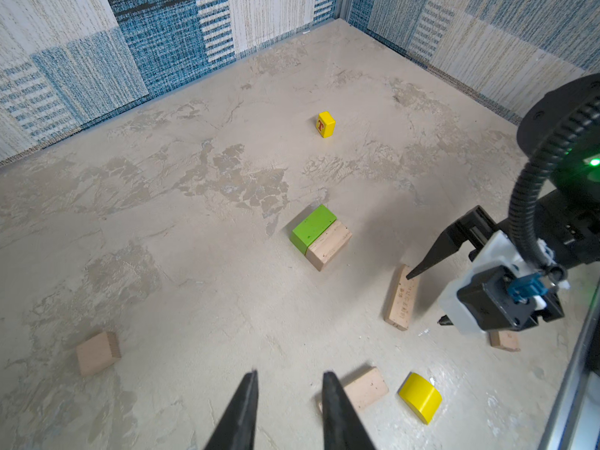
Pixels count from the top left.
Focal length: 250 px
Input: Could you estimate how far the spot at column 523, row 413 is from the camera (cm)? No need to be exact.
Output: 30
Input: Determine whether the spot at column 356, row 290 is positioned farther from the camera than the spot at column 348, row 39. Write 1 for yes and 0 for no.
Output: 0
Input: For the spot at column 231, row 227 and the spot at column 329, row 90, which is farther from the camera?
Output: spot at column 329, row 90
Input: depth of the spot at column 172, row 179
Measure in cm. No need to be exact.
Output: 38
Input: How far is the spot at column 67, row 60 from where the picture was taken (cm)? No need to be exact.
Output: 36
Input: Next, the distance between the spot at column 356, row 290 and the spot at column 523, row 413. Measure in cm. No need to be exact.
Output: 21
